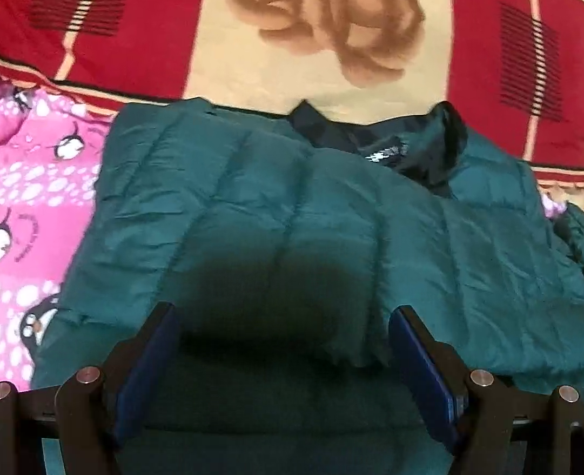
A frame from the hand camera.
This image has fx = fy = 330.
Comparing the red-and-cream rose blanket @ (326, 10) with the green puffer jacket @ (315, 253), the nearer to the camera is the green puffer jacket.
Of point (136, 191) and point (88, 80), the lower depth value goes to point (136, 191).
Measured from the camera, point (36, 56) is 23.8 centimeters away.
